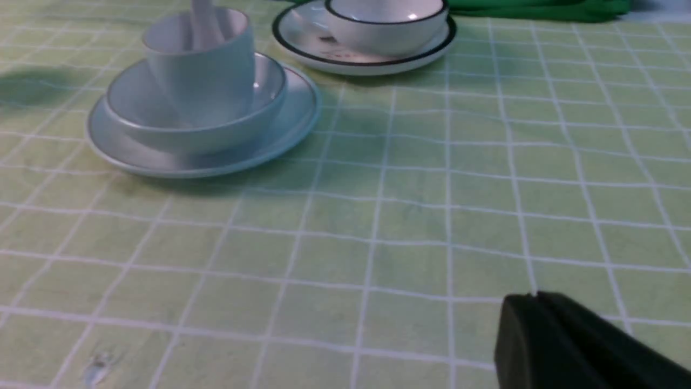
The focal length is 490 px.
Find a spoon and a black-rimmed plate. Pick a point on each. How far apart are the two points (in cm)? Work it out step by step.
Spoon: at (207, 35), depth ≈ 35.8 cm
Black-rimmed plate: at (305, 41), depth ≈ 51.2 cm
Difference across the image ≈ 7.3 cm
Depth difference = 51.2 - 35.8 = 15.4 cm
Total distance = √(difference across the image² + depth difference²) = √(7.3² + 15.4²) = 17.0 cm
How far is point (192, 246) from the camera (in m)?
0.30
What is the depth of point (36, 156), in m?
0.37
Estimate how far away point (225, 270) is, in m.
0.29
